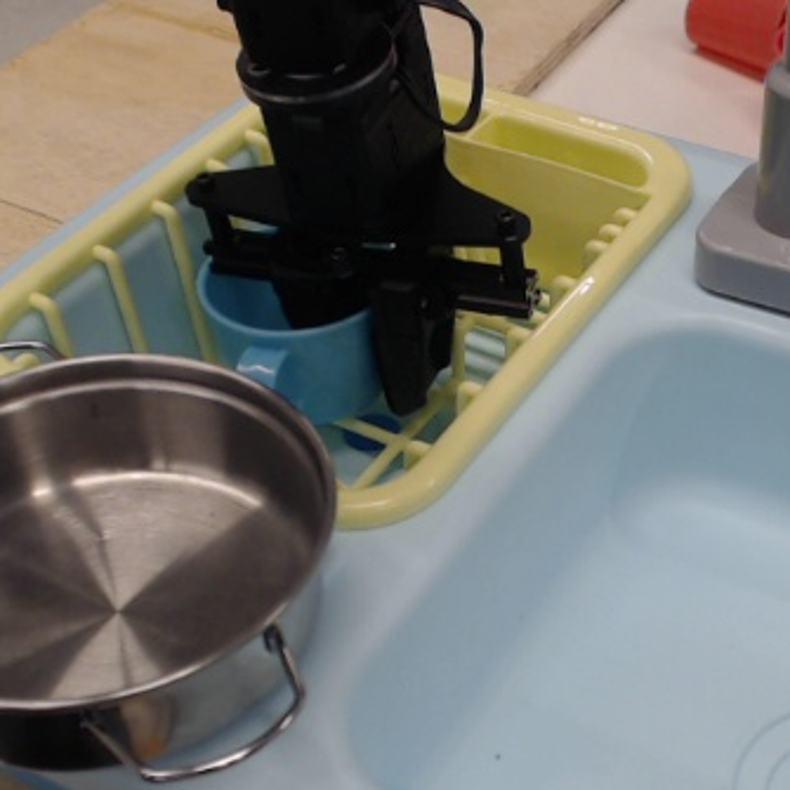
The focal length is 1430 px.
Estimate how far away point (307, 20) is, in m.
0.337
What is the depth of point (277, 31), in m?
0.341
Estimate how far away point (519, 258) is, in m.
0.385
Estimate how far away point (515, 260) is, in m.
0.385
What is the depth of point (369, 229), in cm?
38.1
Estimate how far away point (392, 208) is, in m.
0.382
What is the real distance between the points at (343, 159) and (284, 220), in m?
0.033
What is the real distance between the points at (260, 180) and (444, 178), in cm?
5.3
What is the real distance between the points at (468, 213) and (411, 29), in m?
0.049
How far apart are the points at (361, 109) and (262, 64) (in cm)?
2.6
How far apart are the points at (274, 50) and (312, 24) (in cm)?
1.3
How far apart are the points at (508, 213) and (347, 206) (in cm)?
4.2
